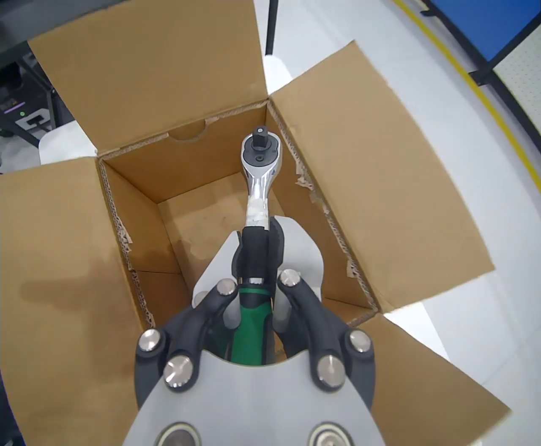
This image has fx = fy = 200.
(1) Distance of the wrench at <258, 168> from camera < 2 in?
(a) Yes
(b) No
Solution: b
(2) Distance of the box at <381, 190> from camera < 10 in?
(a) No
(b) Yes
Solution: b
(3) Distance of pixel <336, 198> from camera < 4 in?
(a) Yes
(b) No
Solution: b
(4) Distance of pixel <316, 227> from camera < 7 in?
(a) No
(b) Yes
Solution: a
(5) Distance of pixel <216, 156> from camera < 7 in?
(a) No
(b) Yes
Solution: a
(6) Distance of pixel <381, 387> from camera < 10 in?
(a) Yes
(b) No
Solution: a
